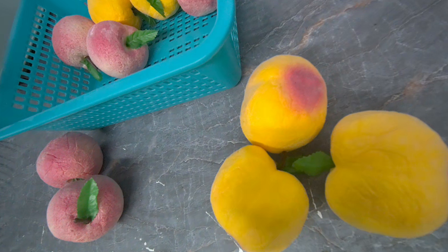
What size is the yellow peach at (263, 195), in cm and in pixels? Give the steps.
Actual span ≈ 6.1 cm
Endpoints: (227, 232), (287, 172)
Span in the image = √((287 - 227)² + (232 - 172)²) = 85 px
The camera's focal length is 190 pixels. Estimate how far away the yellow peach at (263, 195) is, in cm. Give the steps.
Depth = focal length · actual span / span in the image = 190 · 6.1 / 85 = 13.6 cm
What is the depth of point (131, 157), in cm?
28.5
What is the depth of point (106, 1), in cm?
27.6
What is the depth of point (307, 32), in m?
0.220
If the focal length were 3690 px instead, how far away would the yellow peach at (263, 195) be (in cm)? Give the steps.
Depth = focal length · actual span / span in the image = 3690 · 6.1 / 85 = 264.8 cm
